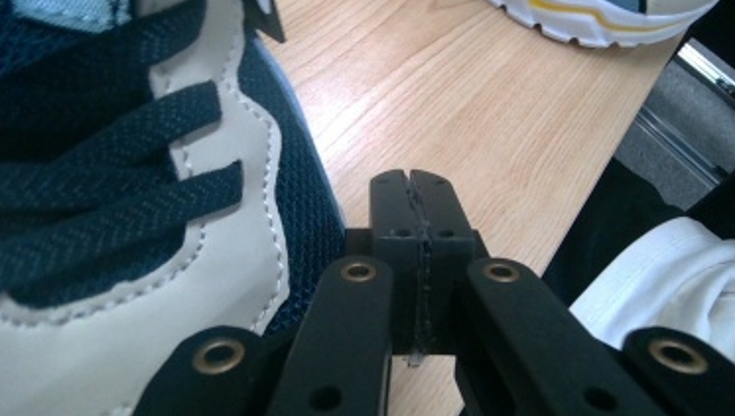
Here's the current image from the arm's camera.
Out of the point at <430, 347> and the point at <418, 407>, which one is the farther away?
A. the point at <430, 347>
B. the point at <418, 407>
B
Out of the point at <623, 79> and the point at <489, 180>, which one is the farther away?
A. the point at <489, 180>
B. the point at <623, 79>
B
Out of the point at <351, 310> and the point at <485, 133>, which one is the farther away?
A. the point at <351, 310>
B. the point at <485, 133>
B
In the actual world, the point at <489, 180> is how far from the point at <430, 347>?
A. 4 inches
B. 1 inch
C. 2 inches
A
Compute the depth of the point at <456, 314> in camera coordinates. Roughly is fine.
3 inches.
